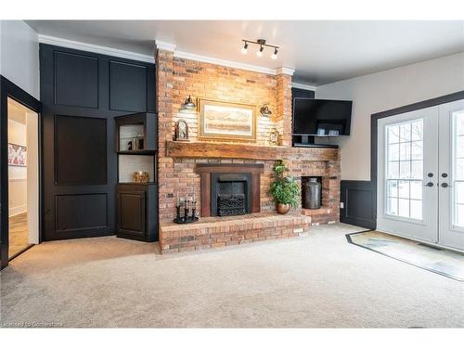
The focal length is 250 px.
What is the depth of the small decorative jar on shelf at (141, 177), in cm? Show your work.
Endpoints: (133, 176), (149, 176)
Physical size ≈ 26.3 cm
Size in pixels = 149 - 133 = 16 px
Distance = focal length × physical size / size in pixels = 250 × 26.3 / 16 = 410.9 cm
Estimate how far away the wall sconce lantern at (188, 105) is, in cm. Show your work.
Endpoints: (189, 95), (188, 113)
Physical size ≈ 29.9 cm
Size in pixels = √((189 - 188)² + (113 - 95)²) = 18 px
Distance = focal length × physical size / size in pixels = 250 × 29.9 / 18 = 415.3 cm
